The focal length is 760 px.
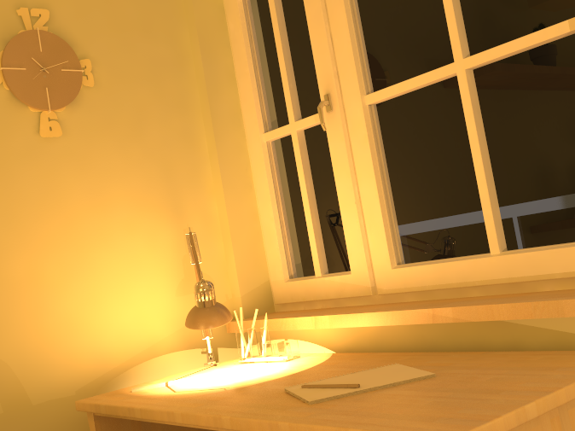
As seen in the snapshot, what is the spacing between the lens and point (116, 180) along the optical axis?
8.40 feet

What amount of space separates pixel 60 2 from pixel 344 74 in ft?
3.25

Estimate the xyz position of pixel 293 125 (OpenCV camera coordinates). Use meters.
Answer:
(0.02, -0.32, 2.66)

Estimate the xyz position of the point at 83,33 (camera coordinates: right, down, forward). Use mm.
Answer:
(-699, -622, 2559)

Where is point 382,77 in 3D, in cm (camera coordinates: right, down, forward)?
(30, -43, 235)

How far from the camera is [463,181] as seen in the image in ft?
7.10

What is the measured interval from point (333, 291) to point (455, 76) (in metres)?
0.84

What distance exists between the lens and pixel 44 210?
238 centimetres

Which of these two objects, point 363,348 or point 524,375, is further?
point 363,348

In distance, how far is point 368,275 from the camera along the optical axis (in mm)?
2440

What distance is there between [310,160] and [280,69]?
1.13ft

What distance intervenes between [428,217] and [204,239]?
88cm

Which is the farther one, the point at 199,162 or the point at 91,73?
the point at 199,162

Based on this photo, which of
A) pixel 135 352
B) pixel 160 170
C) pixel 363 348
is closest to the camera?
pixel 363 348

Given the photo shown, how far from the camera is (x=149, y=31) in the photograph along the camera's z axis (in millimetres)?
2735

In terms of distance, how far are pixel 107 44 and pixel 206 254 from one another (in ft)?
2.69

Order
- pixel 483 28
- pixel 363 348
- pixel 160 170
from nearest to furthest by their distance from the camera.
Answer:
1. pixel 483 28
2. pixel 363 348
3. pixel 160 170

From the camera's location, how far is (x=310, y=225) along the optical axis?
264 centimetres

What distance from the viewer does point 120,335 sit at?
2487 millimetres

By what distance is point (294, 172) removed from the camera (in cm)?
270

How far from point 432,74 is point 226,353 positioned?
124cm

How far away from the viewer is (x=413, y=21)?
2.24 m

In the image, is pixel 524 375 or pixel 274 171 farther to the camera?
pixel 274 171
